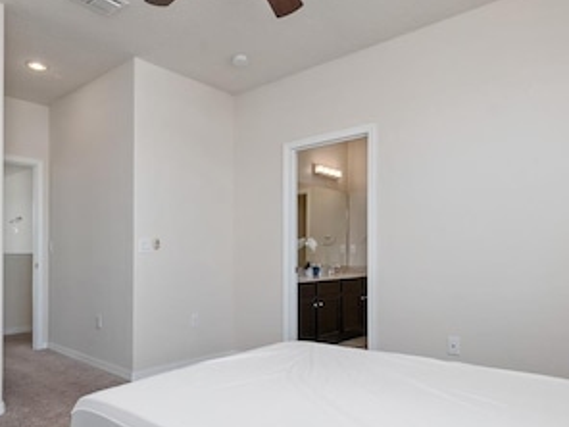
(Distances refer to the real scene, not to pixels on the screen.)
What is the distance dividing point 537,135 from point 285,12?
1691mm

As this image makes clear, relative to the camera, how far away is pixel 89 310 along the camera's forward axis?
3744mm

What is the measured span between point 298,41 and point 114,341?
2856 millimetres

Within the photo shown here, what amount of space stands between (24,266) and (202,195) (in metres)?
2.81

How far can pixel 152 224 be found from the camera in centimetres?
353

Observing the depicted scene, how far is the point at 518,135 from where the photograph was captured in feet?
9.52

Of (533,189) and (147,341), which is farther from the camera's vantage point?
(147,341)

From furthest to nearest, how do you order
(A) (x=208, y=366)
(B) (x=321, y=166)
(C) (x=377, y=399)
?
(B) (x=321, y=166), (A) (x=208, y=366), (C) (x=377, y=399)

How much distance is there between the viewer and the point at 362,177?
613cm

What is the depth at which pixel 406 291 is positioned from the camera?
3.21m

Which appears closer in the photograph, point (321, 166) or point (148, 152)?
point (148, 152)

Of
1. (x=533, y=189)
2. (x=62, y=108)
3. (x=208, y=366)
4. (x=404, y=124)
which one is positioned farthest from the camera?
(x=62, y=108)

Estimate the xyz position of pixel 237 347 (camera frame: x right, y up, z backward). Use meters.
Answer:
(-0.51, -1.34, -4.13)

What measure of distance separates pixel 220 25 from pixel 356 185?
3.54 meters

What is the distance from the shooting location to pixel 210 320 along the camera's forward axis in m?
3.99

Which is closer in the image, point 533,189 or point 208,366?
point 208,366

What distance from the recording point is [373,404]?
1413mm

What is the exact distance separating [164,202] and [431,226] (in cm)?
213

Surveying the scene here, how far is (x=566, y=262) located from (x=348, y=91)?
1.93m

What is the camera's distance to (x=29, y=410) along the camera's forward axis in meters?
2.58

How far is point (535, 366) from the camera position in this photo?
8.80ft

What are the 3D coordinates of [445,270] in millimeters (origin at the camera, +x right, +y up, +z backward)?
(1051, -406, -3075)

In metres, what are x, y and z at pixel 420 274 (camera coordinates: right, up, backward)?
(0.92, -0.45, -3.17)
